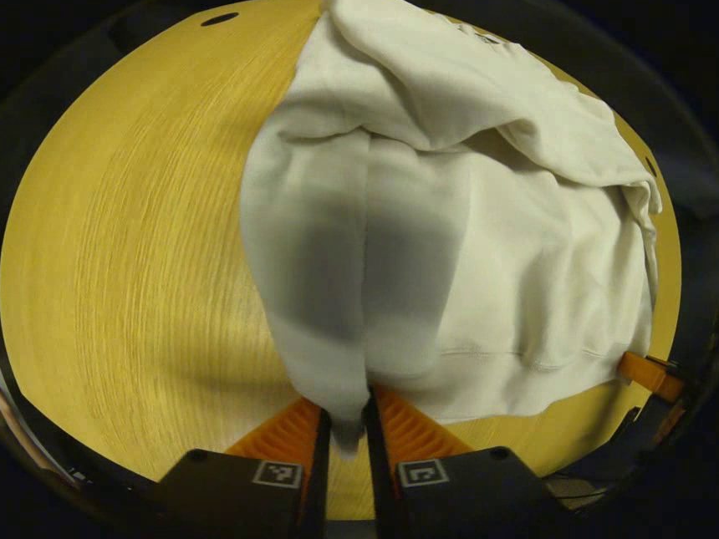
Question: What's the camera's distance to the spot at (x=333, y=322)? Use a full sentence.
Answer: The distance from the camera to the spot at (x=333, y=322) is 11.6 centimeters.

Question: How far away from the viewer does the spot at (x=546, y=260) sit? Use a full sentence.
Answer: The picture puts the spot at (x=546, y=260) at a depth of 13.8 centimeters.

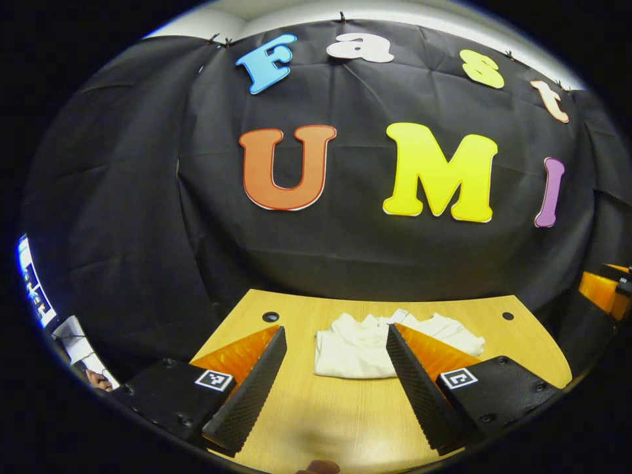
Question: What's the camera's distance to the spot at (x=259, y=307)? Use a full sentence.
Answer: The distance from the camera to the spot at (x=259, y=307) is 41.1 centimeters.

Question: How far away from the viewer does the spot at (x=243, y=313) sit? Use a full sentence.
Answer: The picture puts the spot at (x=243, y=313) at a depth of 39.1 centimeters.

